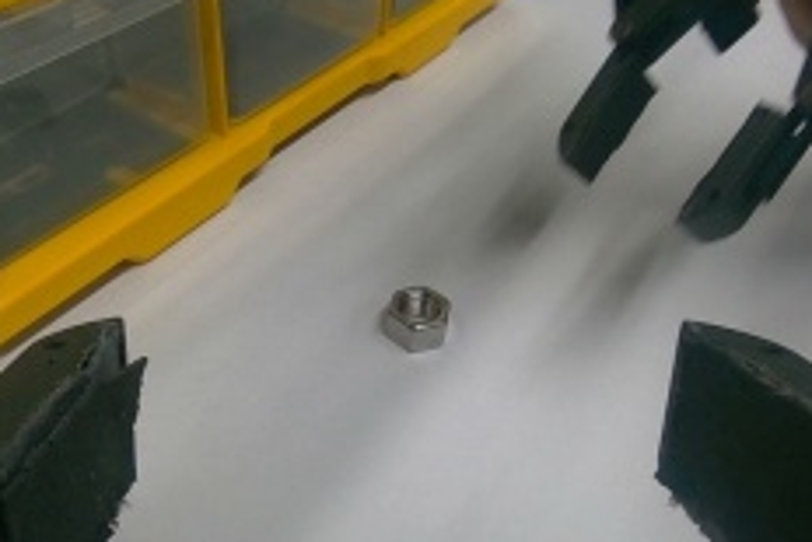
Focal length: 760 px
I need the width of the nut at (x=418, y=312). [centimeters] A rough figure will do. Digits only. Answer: 2
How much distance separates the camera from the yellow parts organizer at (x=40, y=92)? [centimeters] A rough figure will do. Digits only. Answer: 24
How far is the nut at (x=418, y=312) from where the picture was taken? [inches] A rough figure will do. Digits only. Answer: 11
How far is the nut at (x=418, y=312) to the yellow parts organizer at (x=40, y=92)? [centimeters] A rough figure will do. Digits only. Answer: 14
